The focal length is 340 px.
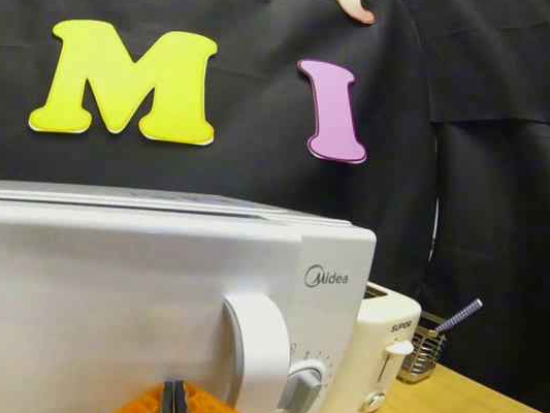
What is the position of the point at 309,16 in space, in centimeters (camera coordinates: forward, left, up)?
(74.7, -13.1, 57.1)

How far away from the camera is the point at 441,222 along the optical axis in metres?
0.890

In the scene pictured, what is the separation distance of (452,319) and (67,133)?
2.286 feet

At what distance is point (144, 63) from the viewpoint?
0.554 meters

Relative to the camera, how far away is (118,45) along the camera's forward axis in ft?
1.717

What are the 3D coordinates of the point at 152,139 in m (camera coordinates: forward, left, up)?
(0.563, 0.217, 0.143)

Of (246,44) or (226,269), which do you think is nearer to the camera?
(226,269)

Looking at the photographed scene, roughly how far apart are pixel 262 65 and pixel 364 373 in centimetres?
68.6

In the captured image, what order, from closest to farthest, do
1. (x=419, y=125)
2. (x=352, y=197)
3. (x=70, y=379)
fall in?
(x=70, y=379)
(x=352, y=197)
(x=419, y=125)

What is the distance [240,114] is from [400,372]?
0.598 meters

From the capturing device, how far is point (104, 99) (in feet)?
1.683

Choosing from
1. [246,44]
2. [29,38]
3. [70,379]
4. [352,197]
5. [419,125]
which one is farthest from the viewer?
[419,125]

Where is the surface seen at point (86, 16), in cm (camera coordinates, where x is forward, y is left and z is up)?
(48.3, 33.4, 45.6)

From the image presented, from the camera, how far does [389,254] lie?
0.831 m

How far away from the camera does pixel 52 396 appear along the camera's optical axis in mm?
96

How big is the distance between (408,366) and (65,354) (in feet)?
1.463

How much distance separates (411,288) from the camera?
0.882 meters

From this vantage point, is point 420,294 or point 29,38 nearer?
point 29,38

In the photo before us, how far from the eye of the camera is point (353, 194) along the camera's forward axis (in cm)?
77.6

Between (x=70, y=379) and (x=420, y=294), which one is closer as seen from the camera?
(x=70, y=379)

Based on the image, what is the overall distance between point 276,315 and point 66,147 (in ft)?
1.708

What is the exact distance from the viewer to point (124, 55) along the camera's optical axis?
531mm

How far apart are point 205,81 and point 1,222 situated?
2.008ft
